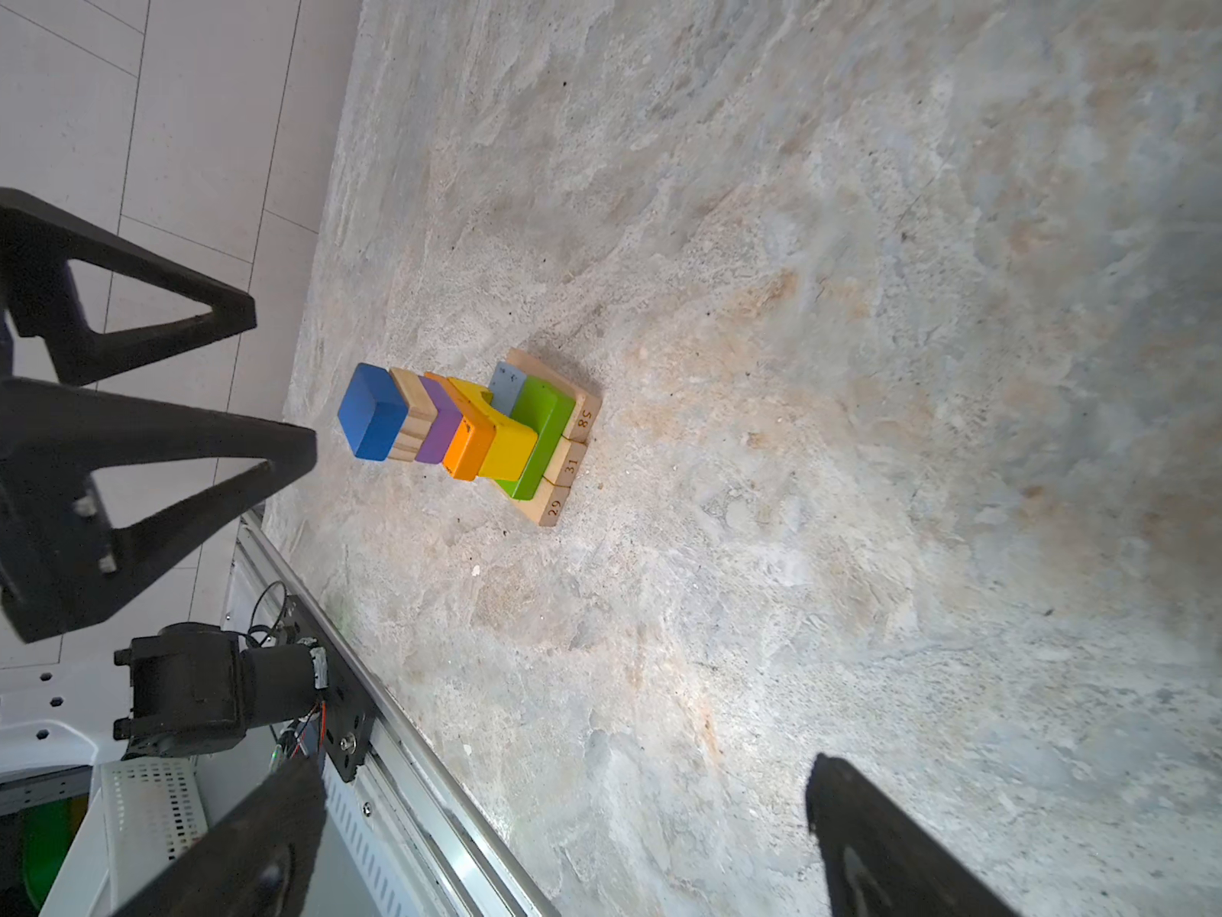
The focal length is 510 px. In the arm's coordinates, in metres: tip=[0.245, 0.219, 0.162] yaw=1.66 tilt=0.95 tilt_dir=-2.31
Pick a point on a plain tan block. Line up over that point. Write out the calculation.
Plain tan block: at (519, 358)
Spot straight below the gripper: (816, 682)
Gap right in the picture ≈ -0.153 m
Gap up in the picture ≈ 0.167 m
Picture right, in the arm's axes = (cos(yaw), sin(yaw)) = (cos(1.66), sin(1.66)) = (-0.089, 0.996)
Picture up, in the arm's axes = (-sin(yaw), cos(yaw)) = (-0.996, -0.089)
Move = gap right × picture right + gap up × picture up = -0.153 × (-0.089, 0.996) + 0.167 × (-0.996, -0.089) = (-0.153, -0.167) m
Target = tip + move = (0.245, 0.219) + (-0.153, -0.167) = (0.092, 0.052) m
Distance to move = √((-0.153)² + (-0.167)²) = 0.226 m
Lined up before moving (within 0.02 m)? 0.226 ≥ 0.02, so no
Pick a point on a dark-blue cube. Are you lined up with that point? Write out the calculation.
Dark-blue cube: at (371, 409)
Spot straight below the gripper: (816, 682)
Gap right in the picture ≈ -0.139 m
Gap up in the picture ≈ 0.109 m
Picture right, in the arm's axes = (cos(yaw), sin(yaw)) = (cos(1.66), sin(1.66)) = (-0.089, 0.996)
Picture up, in the arm's axes = (-sin(yaw), cos(yaw)) = (-0.996, -0.089)
Move = gap right × picture right + gap up × picture up = -0.139 × (-0.089, 0.996) + 0.109 × (-0.996, -0.089) = (-0.096, -0.148) m
Target = tip + move = (0.245, 0.219) + (-0.096, -0.148) = (0.149, 0.071) m
Distance to move = √((-0.096)² + (-0.148)²) = 0.176 m
Lined up (within 0.02 m)? 0.176 ≥ 0.02, so no
